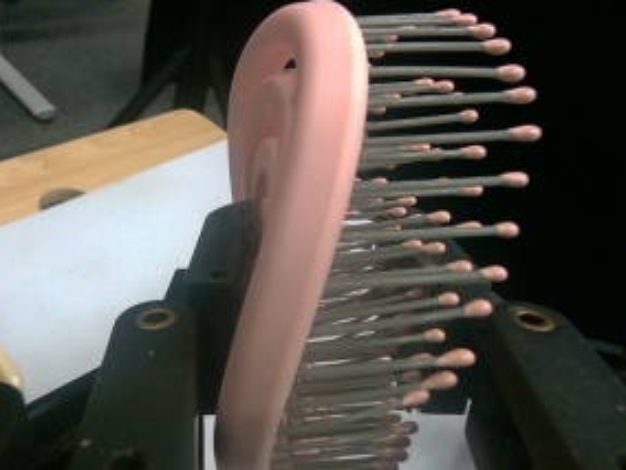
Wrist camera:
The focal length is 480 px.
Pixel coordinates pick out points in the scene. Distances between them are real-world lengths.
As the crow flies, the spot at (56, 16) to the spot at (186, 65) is 2.8ft.
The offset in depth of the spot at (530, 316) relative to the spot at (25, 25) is -5.4ft.
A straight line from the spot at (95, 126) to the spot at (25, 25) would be 2.2ft long.
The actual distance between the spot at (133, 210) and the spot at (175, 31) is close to 3.8ft.
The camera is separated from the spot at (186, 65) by 4.7ft.
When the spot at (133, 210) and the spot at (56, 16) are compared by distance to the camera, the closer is the spot at (133, 210).
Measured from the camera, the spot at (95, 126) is 4.8ft away.
